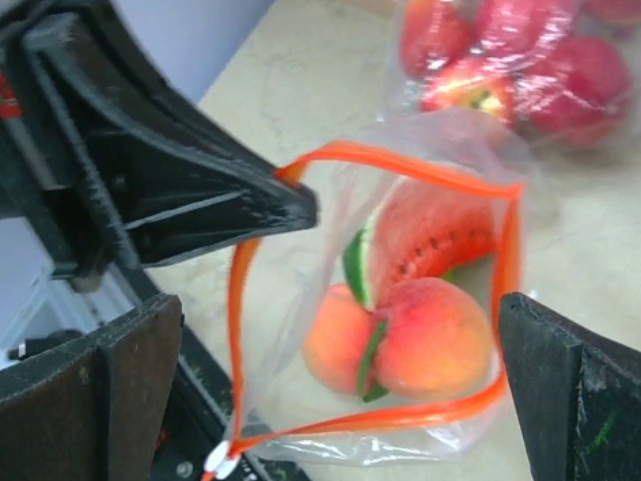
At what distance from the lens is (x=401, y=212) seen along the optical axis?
34.8 cm

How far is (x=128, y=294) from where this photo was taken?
0.632 metres

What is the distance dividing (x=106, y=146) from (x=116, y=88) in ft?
0.073

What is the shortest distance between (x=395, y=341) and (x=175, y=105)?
6.62 inches

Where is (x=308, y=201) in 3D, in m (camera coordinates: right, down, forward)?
(-0.005, -0.016, 0.225)

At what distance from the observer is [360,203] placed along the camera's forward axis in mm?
341

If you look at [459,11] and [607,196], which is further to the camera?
[459,11]

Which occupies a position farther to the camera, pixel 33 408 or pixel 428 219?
pixel 428 219

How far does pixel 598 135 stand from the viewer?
374mm

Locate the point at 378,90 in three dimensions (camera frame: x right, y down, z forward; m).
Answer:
(0.059, -0.153, 0.542)

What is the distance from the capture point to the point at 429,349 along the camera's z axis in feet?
0.928

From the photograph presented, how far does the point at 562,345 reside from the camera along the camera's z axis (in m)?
0.103

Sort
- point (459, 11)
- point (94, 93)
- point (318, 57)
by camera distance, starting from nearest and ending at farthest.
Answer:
point (94, 93)
point (459, 11)
point (318, 57)

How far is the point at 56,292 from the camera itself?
0.702 m

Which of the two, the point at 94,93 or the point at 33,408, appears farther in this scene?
the point at 94,93

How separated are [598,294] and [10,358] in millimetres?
446

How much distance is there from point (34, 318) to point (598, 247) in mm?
673

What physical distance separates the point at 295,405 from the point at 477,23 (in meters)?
0.351

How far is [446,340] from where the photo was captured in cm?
28.3

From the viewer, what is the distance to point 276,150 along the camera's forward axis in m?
0.587

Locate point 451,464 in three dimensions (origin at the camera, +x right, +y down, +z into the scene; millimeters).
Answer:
(97, 165, 385)

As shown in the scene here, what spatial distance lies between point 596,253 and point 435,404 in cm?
19.8

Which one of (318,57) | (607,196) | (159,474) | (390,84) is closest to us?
(607,196)
